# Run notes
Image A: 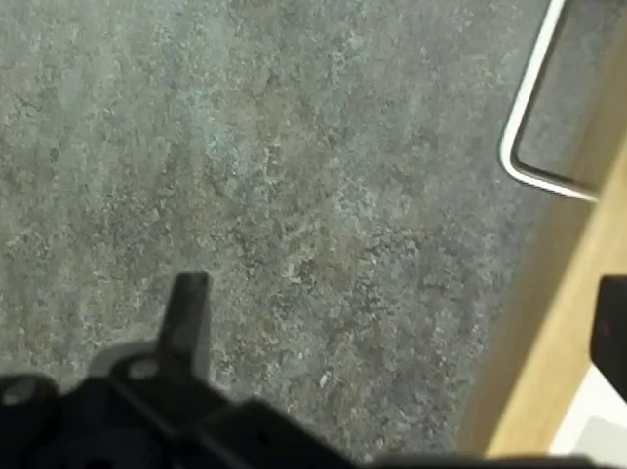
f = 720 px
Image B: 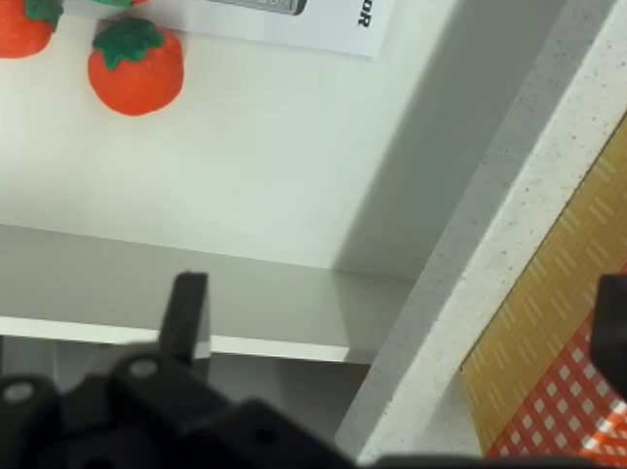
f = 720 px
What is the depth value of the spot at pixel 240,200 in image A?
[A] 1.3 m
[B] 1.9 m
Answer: A
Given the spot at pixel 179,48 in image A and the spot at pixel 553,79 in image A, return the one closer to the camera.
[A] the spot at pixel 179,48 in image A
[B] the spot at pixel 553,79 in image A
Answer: B
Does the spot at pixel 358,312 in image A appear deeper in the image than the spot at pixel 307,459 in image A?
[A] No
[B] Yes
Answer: B
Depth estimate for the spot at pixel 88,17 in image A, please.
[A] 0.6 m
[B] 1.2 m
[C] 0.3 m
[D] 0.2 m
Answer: B
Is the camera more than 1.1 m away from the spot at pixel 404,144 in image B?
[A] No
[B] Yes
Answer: A
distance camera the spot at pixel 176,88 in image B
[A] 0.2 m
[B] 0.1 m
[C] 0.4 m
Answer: C
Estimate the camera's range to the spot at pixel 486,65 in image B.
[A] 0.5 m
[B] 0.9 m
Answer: A
